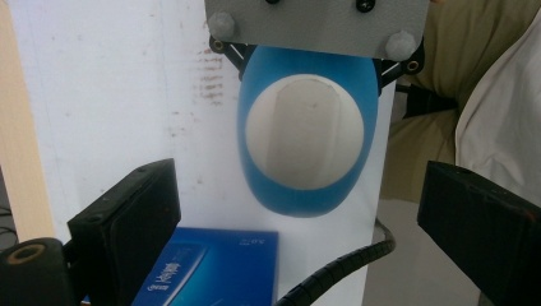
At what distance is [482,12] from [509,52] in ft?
0.227

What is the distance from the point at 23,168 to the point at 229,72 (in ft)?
1.169

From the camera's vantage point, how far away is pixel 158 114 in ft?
1.253

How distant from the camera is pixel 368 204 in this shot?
1.307ft

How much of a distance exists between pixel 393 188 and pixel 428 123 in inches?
5.52

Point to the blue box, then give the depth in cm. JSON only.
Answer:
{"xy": [211, 268], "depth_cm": 33.2}

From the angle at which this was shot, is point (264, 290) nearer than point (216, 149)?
Yes

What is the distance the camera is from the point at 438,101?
55.4 centimetres

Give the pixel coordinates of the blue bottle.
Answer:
(308,137)

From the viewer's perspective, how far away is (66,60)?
1.220 ft

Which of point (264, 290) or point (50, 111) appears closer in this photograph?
point (264, 290)

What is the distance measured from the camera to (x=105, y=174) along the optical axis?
0.412 m

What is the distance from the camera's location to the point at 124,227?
0.068 meters

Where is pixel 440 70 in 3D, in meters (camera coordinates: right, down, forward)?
(0.277, -0.135, 0.447)

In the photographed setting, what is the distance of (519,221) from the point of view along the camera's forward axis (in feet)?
0.207

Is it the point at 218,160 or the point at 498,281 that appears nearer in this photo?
the point at 498,281

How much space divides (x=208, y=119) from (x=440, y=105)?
46.1 centimetres

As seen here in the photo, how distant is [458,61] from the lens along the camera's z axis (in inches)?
16.81

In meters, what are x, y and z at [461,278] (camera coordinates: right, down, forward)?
(0.833, 0.548, 1.200)
